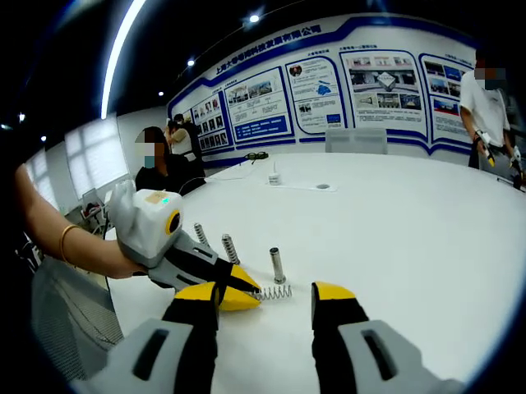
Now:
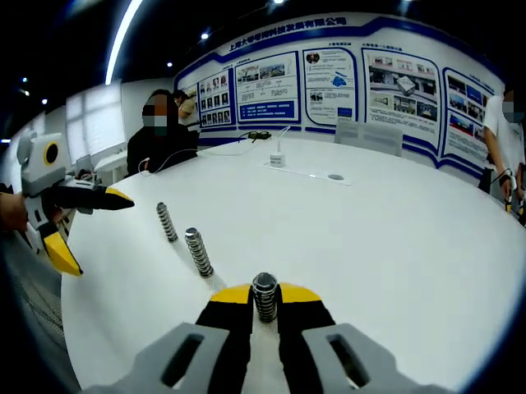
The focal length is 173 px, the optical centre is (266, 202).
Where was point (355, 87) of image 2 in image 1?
[339, 92]
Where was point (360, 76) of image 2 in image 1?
[342, 81]
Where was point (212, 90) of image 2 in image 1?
[206, 114]
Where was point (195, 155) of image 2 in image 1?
[203, 182]
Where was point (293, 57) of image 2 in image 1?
[277, 72]
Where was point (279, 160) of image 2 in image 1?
[276, 179]
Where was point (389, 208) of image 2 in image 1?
[366, 205]
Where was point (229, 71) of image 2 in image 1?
[219, 94]
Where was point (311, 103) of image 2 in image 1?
[300, 114]
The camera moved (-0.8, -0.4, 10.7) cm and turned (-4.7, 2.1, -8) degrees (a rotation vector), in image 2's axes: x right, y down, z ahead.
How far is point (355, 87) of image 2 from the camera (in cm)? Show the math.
Same point in image 1: (339, 92)
Lens distortion: too large to triangulate
Depth: about 146.3 cm
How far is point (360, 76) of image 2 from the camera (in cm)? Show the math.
Same point in image 1: (342, 81)
Lens distortion: too large to triangulate
Depth: about 135.2 cm
